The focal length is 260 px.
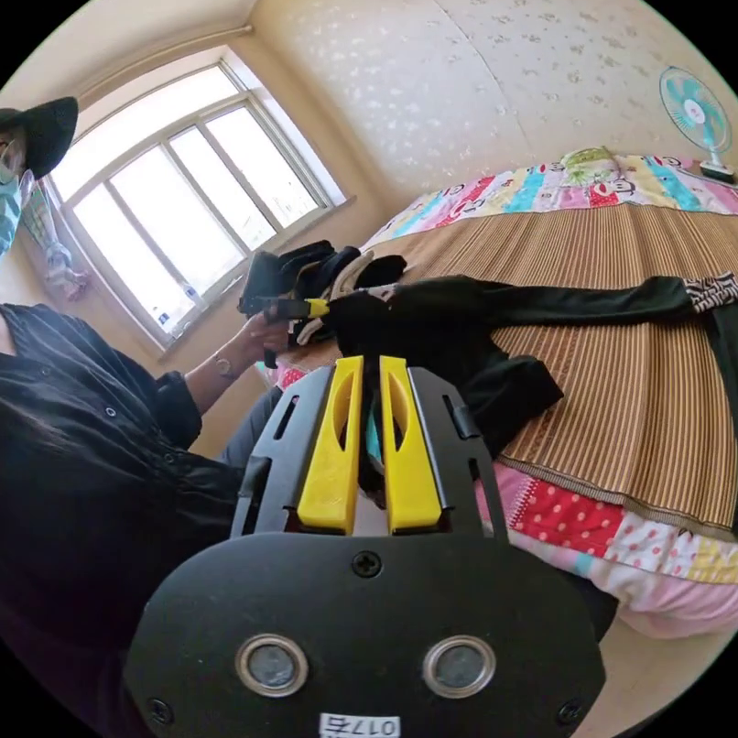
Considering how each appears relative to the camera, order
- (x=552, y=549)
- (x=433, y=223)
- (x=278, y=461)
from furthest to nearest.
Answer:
(x=433, y=223), (x=552, y=549), (x=278, y=461)

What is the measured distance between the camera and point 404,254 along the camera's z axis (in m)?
0.92

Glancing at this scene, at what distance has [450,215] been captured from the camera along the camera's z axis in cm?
98.8

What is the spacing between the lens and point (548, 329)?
13.29 inches

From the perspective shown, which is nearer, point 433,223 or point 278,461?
point 278,461

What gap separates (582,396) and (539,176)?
1.23 m

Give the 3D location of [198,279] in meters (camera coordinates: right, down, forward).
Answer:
(-1.163, -0.606, 1.461)

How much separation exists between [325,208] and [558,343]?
81.06 inches

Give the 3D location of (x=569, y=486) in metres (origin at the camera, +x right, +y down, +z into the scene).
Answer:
(0.198, 0.116, 0.192)

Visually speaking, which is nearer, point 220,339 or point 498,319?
point 498,319

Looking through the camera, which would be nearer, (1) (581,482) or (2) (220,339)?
(1) (581,482)

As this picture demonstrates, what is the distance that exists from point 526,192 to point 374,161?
1301 mm

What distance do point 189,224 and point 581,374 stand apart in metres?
2.07

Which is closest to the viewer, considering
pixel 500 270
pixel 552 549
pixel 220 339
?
pixel 552 549

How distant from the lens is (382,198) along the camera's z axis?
1831 mm

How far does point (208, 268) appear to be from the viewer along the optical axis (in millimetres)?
1486

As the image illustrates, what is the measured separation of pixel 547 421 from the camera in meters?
0.25

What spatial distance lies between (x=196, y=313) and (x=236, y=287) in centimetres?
33.4

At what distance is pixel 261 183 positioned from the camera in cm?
153.9

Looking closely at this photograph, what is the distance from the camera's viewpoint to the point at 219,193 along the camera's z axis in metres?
1.37

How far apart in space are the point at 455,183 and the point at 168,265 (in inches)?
76.81

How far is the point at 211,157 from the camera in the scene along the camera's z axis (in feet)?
4.11

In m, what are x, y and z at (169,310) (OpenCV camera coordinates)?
(-1.321, -0.383, 1.377)
